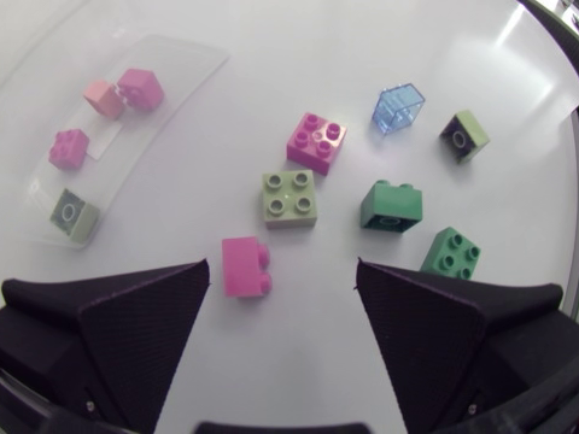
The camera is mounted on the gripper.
Q: If a person has spotted the green brick at (391, 206), is looking rightward in the picture the right advice for finding the lime brick at (288, 186)?
A: no
Q: If this image were rotated 180 degrees, on which side of the green brick at (391, 206) would the pink brick at (246, 253) be, left or right?
A: right
Q: If pixel rows were numbered from the bottom of the photo upward, which of the pink brick at (246, 253) or the lime brick at (288, 186) would sit on a higher-numbered row?
A: the lime brick
